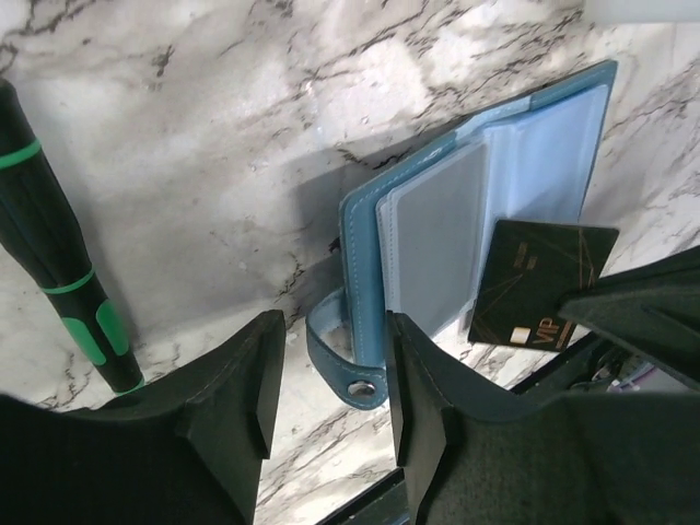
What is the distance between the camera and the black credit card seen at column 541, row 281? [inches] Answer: 8.4 in
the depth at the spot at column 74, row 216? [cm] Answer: 10.7 cm
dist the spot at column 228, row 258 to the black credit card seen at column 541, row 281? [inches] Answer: 6.0 in
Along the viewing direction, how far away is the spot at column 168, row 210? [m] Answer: 0.126 m
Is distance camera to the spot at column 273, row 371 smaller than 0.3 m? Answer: yep
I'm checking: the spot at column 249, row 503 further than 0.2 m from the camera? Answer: nope
